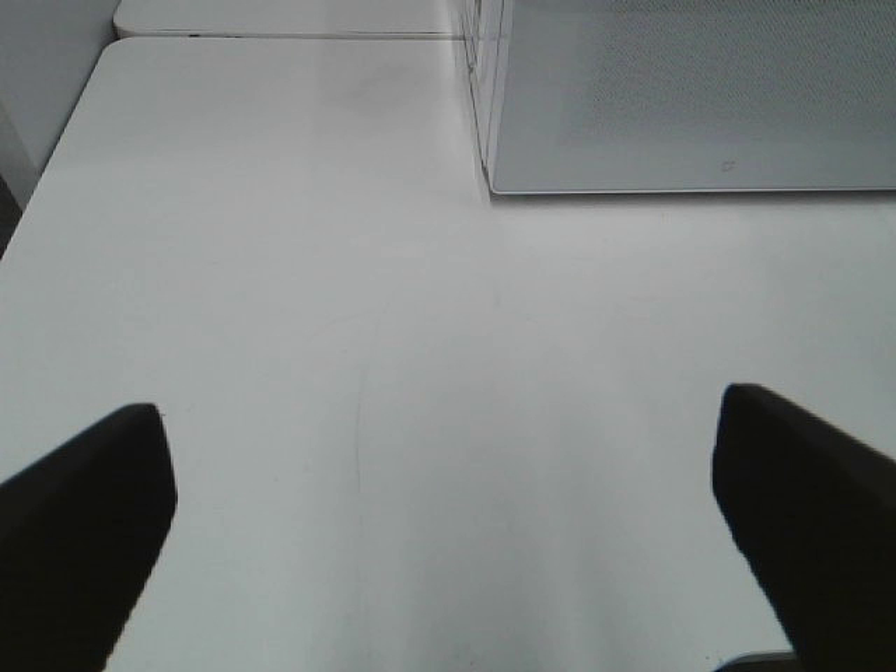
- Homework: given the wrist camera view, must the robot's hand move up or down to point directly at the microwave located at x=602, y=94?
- up
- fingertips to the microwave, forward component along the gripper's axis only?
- about 39.6 centimeters
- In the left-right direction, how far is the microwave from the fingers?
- right: 11.4 centimeters
